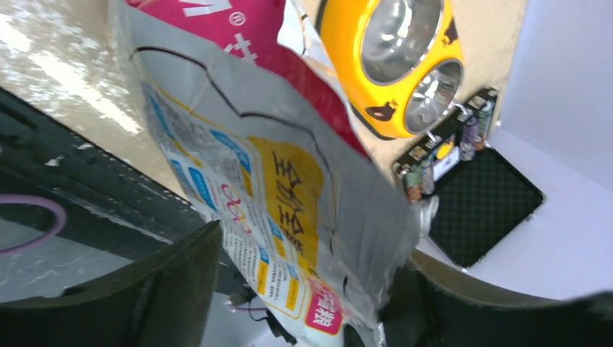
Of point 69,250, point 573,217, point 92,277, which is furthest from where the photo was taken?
point 573,217

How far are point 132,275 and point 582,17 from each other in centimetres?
80.7

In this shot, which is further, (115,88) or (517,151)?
(517,151)

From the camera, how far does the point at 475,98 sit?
0.699 m

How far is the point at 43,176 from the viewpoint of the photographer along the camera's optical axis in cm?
29.5

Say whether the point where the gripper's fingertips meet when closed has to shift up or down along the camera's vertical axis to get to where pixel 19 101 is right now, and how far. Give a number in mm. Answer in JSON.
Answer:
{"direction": "up", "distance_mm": 86}

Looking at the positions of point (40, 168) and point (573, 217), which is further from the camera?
point (573, 217)

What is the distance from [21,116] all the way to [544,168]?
110.2 cm

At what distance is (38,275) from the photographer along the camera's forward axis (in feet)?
1.167

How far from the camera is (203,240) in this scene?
0.115 meters

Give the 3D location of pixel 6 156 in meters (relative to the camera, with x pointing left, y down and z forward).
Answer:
(0.265, -0.017, 0.268)

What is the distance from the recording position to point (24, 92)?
252mm

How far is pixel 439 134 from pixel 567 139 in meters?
0.395

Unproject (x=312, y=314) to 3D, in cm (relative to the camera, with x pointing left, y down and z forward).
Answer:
(-0.1, 12.5, 27.9)

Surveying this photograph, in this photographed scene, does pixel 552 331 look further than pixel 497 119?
No

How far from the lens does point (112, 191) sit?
35.0cm

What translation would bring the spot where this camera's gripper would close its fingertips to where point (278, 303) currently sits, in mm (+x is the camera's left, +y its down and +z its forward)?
(23, 96, 145)

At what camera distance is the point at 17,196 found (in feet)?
0.953

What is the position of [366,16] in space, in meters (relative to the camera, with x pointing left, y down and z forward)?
(-0.062, -0.179, 0.347)

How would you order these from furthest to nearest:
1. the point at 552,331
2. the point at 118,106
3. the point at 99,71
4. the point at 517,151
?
the point at 517,151
the point at 118,106
the point at 99,71
the point at 552,331

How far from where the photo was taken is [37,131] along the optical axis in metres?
0.271

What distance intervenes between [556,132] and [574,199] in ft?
0.604

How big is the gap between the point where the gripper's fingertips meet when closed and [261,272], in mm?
163

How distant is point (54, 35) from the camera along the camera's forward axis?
240mm

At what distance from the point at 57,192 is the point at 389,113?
437mm

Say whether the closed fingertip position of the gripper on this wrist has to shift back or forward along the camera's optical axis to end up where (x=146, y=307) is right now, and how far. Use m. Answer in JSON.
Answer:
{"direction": "back", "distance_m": 0.074}

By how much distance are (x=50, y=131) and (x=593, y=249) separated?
3.497 ft
